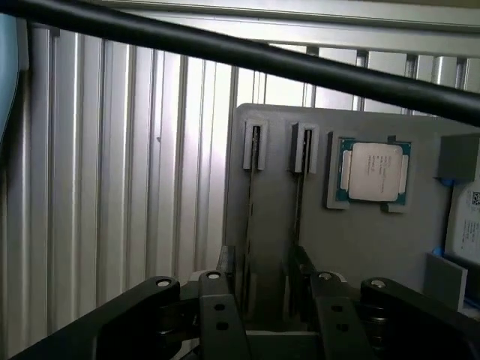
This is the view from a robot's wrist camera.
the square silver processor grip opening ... 4.8 cm.
